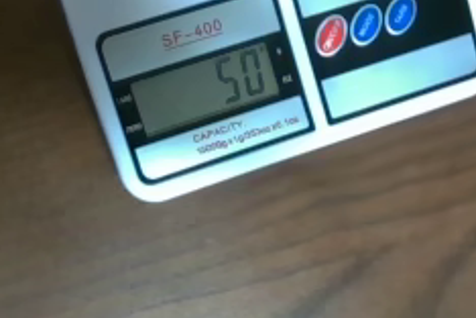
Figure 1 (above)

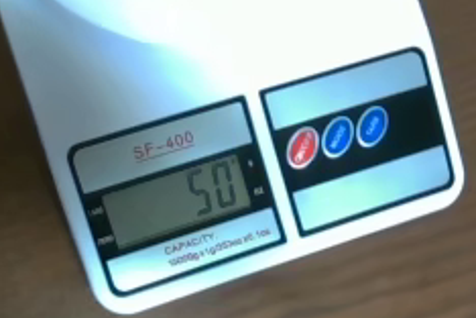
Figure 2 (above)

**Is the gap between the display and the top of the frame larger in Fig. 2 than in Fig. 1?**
Yes

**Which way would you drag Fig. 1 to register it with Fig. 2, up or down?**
Down

